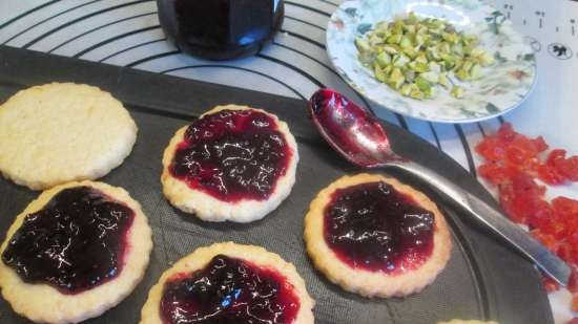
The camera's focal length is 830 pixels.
How wide does the hand have to open to take the round shortbread cookie at x=366, y=276? Use centimetres. Reply in plain English.
The physical width of the round shortbread cookie at x=366, y=276 comes out to 6 cm.
Give the true size of the metal spoon along its longest axis. Use centimetres. Reply in plain English.
The actual length of the metal spoon is close to 14 cm.
Jaw opening for the glossy jam topping at x=232, y=155? Use centimetres. Reply in plain English.
To grasp the glossy jam topping at x=232, y=155, the gripper must open about 5 cm.
